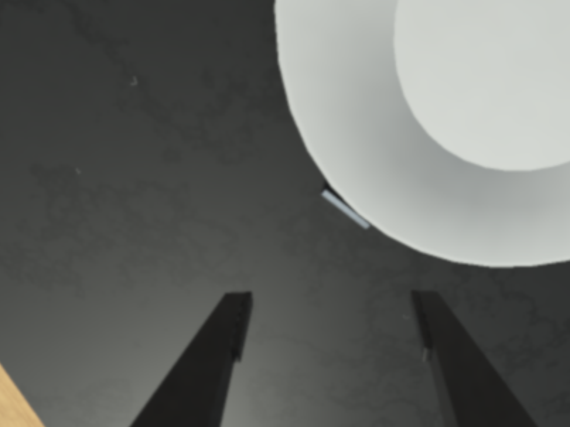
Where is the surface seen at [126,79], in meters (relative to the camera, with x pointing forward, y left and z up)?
(0.220, 0.073, 0.062)

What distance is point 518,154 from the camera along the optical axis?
0.697 ft

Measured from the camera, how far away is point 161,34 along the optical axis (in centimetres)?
20.9

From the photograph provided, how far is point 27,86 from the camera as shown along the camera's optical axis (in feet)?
0.746

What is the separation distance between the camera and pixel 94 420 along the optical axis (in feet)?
1.140

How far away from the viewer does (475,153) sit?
0.214 m

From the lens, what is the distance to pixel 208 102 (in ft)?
0.726

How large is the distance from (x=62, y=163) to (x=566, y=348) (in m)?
0.322

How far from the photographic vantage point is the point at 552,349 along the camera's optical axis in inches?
10.83

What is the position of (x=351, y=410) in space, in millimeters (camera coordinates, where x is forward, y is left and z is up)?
(320, -50, -146)

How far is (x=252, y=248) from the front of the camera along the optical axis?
259 mm

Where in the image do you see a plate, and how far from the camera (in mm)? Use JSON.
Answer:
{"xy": [531, 60], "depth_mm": 192}
